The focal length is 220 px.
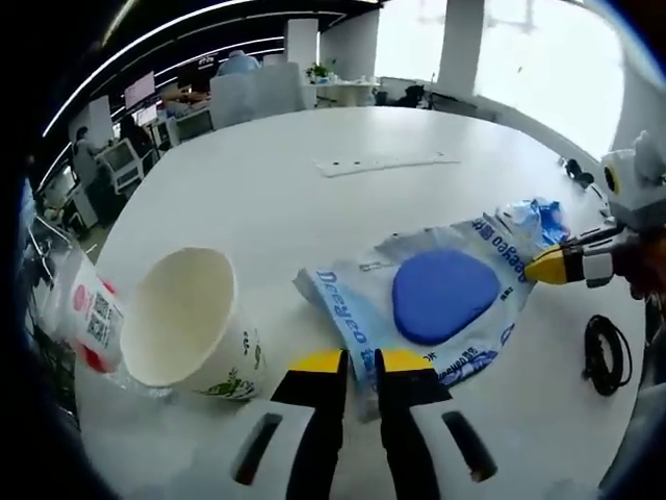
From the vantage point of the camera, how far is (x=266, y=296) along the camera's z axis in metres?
0.168

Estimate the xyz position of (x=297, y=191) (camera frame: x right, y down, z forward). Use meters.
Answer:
(-0.075, -0.086, 0.276)

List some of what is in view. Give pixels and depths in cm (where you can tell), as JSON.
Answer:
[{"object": "red label", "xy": [78, 318]}, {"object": "flat white strip", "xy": [385, 163], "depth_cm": 34.6}, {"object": "white table", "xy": [271, 198], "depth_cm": 26.4}, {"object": "paper cup", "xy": [187, 333], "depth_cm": 9.5}, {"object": "black cable coil", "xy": [602, 354]}, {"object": "clear printed plastic bag", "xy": [354, 313]}]

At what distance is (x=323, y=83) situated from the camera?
7.692 ft

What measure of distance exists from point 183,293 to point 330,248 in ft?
0.451

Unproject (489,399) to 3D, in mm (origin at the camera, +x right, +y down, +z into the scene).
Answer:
(98, 103, 112)

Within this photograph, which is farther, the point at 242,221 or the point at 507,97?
the point at 507,97

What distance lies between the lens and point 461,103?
5.661ft

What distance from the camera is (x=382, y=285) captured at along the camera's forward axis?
6.51 inches

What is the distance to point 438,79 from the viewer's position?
2105mm

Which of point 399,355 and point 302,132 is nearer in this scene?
point 399,355

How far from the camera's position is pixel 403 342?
140 mm

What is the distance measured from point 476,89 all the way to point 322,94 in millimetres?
3798

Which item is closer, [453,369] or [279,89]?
[453,369]

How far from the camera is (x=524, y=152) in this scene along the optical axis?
61.2cm

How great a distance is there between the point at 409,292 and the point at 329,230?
0.107 meters

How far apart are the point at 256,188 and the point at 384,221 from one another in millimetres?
189

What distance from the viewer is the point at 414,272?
6.80 inches
